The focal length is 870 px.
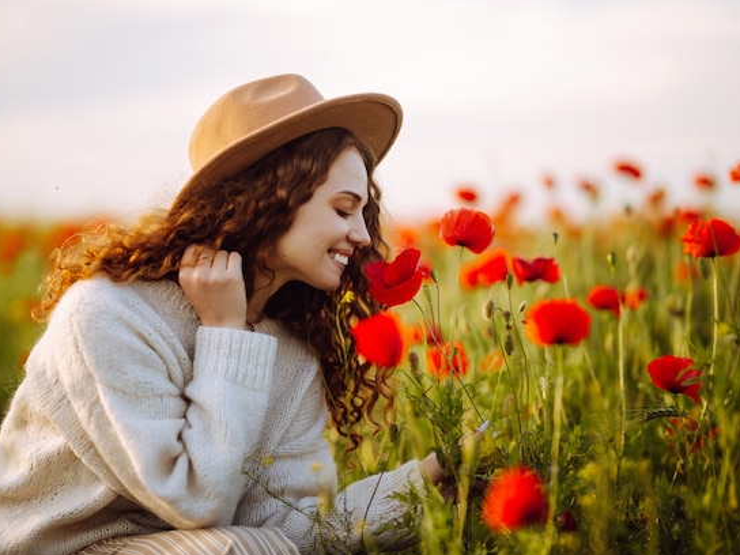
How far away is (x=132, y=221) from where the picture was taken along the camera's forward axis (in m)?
2.08

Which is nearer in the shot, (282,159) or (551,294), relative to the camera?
(282,159)

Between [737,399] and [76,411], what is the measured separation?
153cm

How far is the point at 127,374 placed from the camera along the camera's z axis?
1.71 metres

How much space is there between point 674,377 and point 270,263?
0.90m

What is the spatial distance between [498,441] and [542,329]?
2.03ft

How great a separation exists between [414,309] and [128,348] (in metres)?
1.44

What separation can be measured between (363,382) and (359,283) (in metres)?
0.25

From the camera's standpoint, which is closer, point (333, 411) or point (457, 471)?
point (457, 471)

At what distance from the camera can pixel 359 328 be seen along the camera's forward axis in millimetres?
1593

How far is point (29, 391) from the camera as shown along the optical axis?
181 centimetres

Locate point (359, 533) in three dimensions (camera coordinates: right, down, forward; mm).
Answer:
(-21, 530, 1799)

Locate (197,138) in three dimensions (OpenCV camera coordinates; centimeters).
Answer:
(-39, -32, 199)

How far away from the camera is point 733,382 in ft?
6.79

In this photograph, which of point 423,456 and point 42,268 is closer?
point 423,456

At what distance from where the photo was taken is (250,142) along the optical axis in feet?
6.15

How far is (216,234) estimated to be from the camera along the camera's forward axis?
1.94 metres

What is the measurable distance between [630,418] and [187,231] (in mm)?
1129

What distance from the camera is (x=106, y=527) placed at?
1822 mm

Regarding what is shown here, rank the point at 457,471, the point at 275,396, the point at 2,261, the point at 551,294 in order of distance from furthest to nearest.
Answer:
the point at 2,261 > the point at 551,294 > the point at 275,396 > the point at 457,471

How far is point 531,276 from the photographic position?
2024 mm

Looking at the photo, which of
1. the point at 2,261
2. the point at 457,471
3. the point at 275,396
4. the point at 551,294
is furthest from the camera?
the point at 2,261

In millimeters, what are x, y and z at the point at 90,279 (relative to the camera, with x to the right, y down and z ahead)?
(-591, 4, 1839)
